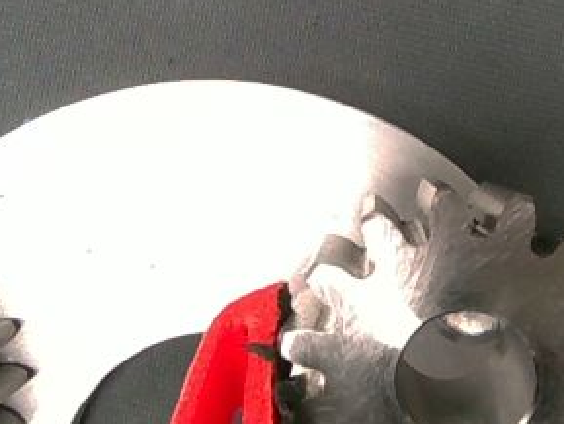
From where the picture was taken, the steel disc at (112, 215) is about 14 cm away.
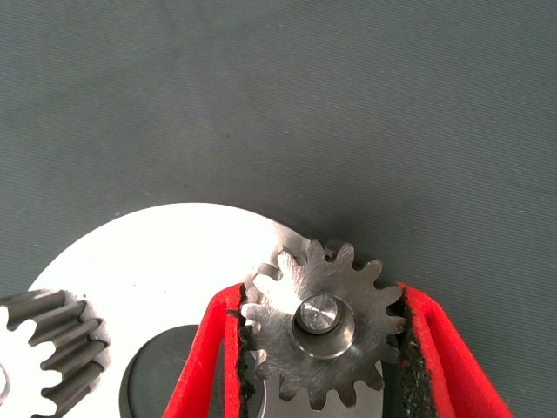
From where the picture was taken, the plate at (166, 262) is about 12 cm away.
